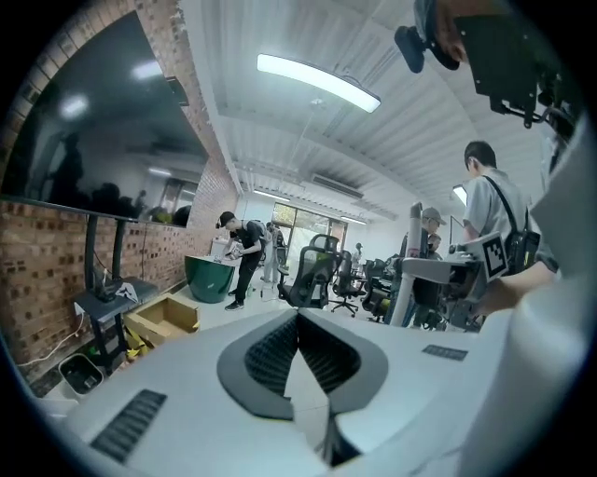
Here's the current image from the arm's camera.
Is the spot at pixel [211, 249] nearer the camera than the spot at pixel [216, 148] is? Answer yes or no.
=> no
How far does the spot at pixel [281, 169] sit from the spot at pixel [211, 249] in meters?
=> 2.85
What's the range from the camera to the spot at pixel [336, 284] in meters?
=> 2.76
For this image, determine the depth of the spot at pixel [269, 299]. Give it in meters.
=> 2.59
